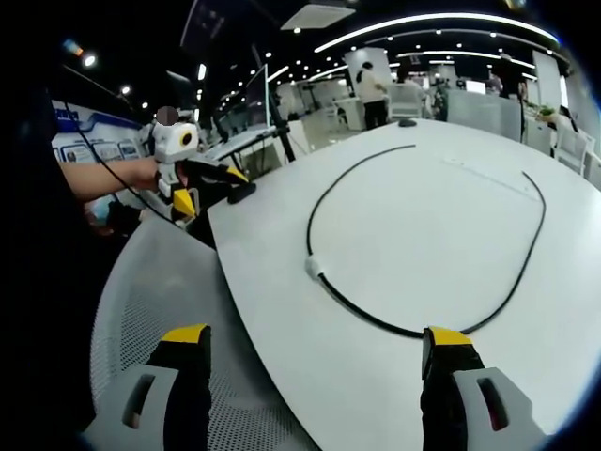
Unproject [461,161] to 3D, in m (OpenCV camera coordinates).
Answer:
(0.427, -0.204, 0.409)

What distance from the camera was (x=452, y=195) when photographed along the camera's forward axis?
0.31m

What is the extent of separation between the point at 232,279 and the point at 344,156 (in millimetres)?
511

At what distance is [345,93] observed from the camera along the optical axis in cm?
462.2

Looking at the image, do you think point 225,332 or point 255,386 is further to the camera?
point 225,332

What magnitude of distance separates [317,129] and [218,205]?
493.7cm

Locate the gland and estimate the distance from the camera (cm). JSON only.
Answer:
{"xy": [312, 269], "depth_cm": 28.1}

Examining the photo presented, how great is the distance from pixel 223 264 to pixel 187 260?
7.2cm

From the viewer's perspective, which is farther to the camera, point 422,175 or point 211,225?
point 211,225

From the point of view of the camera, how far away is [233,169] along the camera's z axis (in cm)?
35.0

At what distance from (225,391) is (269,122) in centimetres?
70.6

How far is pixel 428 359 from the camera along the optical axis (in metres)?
0.07

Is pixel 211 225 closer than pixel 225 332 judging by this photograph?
No

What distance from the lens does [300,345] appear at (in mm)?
196

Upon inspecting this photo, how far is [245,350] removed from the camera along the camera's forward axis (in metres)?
0.21

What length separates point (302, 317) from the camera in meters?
0.23

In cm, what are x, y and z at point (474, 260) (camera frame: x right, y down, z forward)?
(22.5, 3.7, 19.9)

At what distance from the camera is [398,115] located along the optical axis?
2.24m
